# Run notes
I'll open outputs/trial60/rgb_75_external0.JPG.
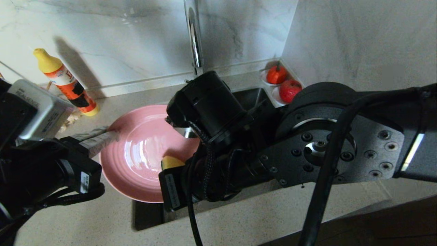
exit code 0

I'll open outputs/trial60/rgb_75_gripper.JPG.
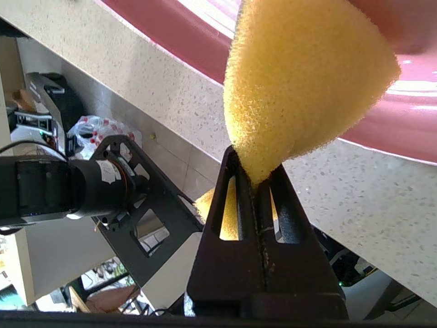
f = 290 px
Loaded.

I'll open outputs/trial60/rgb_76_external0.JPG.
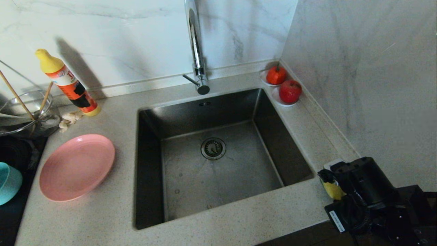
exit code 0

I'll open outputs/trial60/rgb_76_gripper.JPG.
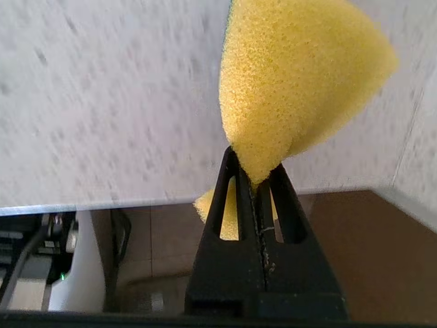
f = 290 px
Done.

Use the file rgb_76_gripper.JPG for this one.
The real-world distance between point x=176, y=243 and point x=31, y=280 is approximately 0.50 m.
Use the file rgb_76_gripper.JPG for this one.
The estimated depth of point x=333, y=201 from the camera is 1.11 m.
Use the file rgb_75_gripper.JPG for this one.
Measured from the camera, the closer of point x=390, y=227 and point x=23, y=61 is point x=390, y=227.
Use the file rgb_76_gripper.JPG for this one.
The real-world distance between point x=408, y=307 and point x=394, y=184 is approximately 0.89 m.
